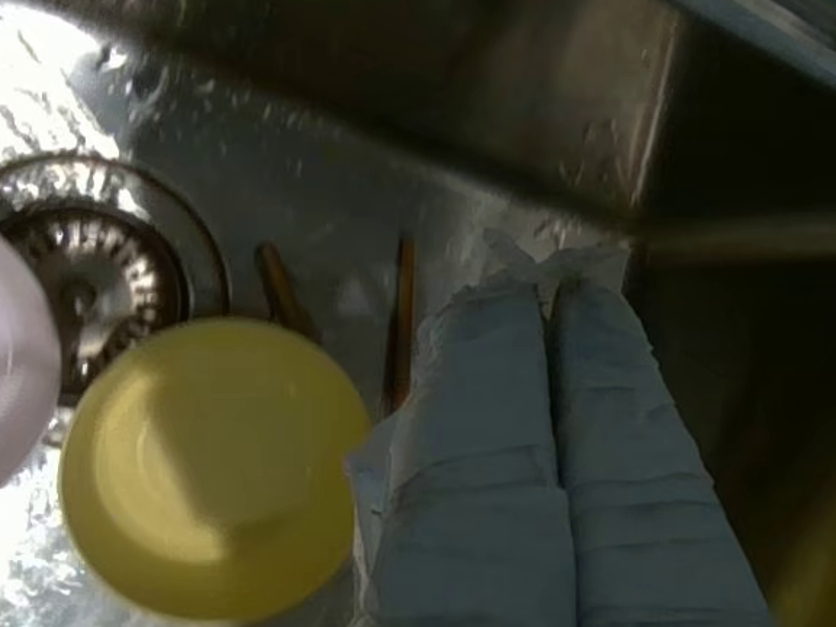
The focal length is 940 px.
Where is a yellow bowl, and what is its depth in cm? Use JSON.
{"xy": [219, 418], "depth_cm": 39.2}
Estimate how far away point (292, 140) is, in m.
0.395
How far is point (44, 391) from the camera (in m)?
0.356
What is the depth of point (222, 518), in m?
0.390
